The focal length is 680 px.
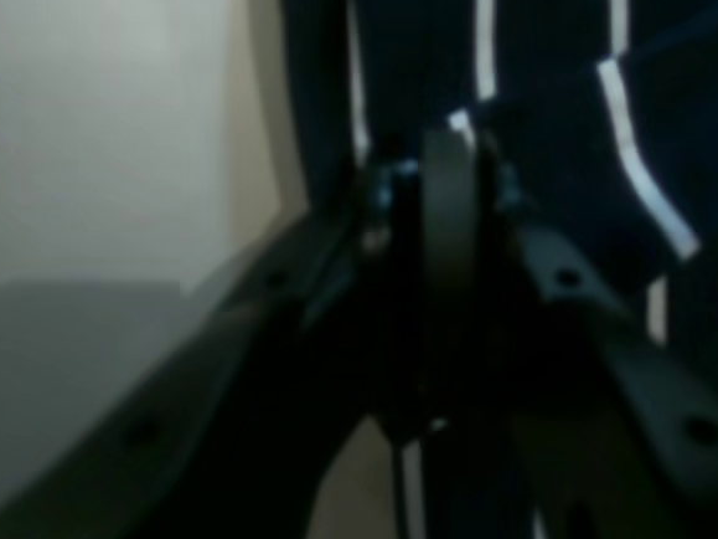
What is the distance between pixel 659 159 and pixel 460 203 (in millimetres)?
47

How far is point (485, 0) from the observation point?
0.388 feet

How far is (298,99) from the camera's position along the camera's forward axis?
0.120 metres

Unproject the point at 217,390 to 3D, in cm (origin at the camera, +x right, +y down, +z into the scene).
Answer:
(-1.3, 1.2, 6.9)

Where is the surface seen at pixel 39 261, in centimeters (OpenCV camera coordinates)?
(-5.6, -0.2, 12.6)

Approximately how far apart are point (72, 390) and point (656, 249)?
11.1 cm

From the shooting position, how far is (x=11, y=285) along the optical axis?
0.127 metres

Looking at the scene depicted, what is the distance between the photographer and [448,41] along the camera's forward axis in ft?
0.395

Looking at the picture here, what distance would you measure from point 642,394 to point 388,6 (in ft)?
0.271

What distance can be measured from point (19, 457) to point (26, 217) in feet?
0.148

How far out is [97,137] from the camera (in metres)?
0.121

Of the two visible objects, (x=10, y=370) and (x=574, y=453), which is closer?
(x=574, y=453)

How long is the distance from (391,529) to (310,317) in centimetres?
7.8

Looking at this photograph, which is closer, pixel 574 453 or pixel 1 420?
pixel 574 453

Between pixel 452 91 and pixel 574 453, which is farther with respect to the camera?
pixel 452 91

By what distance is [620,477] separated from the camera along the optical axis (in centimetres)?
6.6

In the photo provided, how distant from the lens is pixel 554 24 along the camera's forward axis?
0.120m

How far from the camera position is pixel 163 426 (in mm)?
65

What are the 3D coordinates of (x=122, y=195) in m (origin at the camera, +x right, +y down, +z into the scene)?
(-0.041, -0.013, 0.123)

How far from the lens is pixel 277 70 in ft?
0.388

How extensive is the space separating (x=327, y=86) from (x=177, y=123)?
0.088 ft
